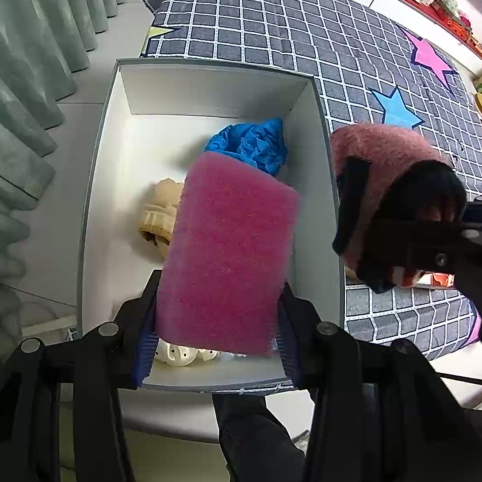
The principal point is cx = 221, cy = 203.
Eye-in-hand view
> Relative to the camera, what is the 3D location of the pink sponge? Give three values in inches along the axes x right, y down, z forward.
(0.2, 0.6, 3.6)
